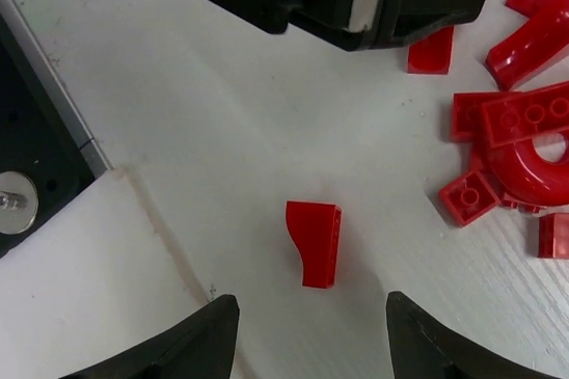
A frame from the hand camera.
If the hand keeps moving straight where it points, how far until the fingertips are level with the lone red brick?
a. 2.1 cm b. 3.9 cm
a
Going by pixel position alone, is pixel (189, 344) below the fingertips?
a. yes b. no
a
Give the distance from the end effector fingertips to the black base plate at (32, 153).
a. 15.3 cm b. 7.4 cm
a
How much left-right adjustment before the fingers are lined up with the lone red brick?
0.2 cm right.
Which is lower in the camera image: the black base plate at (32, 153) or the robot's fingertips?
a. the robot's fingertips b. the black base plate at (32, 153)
a
